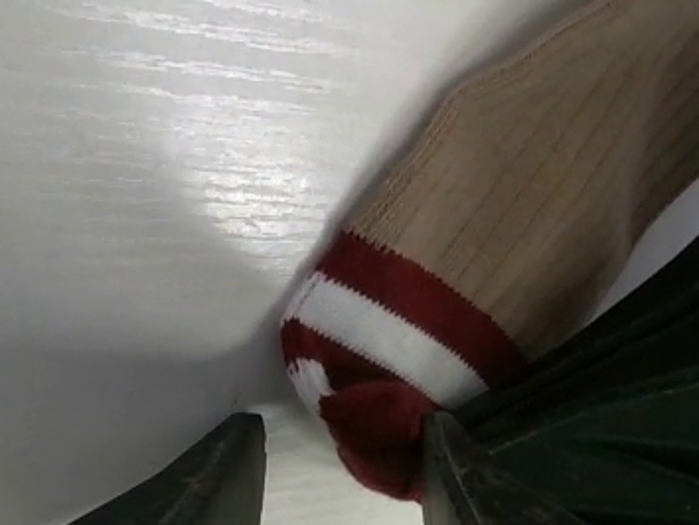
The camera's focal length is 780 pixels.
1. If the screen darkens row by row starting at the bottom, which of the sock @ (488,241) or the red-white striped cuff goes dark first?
the red-white striped cuff
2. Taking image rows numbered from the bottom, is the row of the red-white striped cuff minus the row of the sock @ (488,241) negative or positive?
negative
